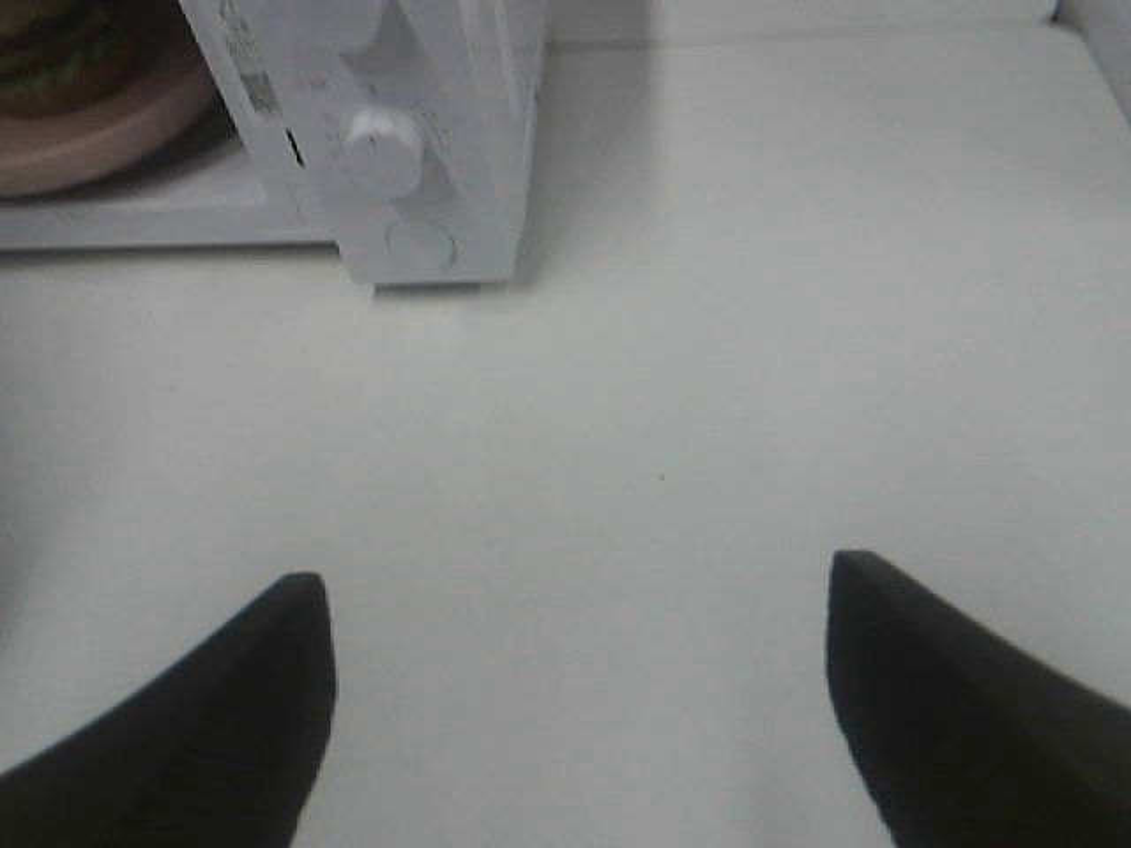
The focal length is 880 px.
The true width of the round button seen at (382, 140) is 35 mm.
